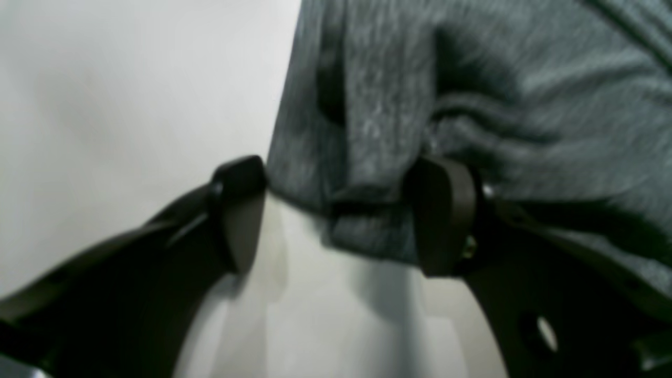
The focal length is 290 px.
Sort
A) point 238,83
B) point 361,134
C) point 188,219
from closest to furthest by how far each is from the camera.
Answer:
point 188,219 → point 361,134 → point 238,83

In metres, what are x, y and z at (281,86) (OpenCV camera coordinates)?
(-0.028, -0.048, 0.130)

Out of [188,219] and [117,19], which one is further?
[117,19]

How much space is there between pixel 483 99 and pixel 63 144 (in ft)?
0.588

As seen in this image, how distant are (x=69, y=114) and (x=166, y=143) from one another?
4.0 centimetres

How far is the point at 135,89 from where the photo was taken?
121 mm

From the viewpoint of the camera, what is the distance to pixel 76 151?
4.55 inches

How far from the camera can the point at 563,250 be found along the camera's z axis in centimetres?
5.9

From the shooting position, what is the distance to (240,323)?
122 millimetres

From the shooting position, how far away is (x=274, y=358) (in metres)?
0.123

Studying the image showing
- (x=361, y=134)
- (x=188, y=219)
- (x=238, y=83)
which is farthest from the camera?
(x=238, y=83)

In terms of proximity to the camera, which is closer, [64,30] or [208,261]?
[208,261]

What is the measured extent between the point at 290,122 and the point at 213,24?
0.063 m

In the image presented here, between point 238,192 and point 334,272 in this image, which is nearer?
point 238,192

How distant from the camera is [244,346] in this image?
0.400 feet

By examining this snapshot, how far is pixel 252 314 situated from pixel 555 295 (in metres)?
0.110

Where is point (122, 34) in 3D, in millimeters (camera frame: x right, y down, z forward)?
(-95, -68, 122)

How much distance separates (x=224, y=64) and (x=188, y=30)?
0.021 meters

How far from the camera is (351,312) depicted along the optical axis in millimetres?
130

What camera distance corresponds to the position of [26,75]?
0.115 meters

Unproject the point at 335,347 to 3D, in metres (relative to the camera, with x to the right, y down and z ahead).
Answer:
(-0.003, 0.070, 0.128)

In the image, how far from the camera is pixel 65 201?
11.4cm
